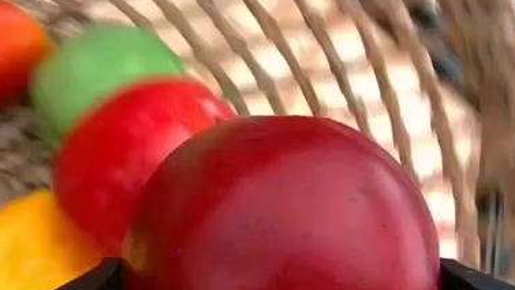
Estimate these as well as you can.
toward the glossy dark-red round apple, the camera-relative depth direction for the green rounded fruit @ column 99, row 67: closer
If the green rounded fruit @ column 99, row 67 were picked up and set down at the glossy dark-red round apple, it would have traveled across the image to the right.
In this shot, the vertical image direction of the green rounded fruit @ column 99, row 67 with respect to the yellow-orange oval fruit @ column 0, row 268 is up.
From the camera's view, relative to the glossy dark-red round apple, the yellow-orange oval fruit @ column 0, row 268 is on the left.
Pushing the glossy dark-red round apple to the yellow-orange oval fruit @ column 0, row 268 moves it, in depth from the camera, farther
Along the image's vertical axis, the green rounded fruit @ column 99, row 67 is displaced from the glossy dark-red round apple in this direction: up.
